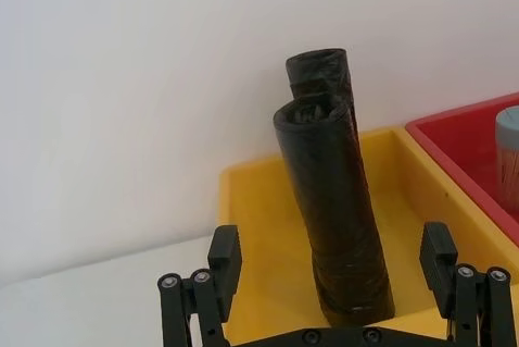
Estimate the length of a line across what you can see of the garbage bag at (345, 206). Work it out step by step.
Physical size ≈ 4.1 cm
Endpoints: (303, 218), (369, 200)
Apparent size = √((369 - 303)² + (218 - 200)²) = 68 px
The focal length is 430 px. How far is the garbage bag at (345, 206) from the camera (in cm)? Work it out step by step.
Depth = focal length × physical size / apparent size = 430 × 4.1 / 68 = 25.9 cm
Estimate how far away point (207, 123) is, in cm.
40.0
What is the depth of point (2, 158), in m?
0.370
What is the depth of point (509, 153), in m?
0.363
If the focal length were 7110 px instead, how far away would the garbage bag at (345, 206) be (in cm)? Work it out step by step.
Depth = focal length × physical size / apparent size = 7110 × 4.1 / 68 = 428.7 cm
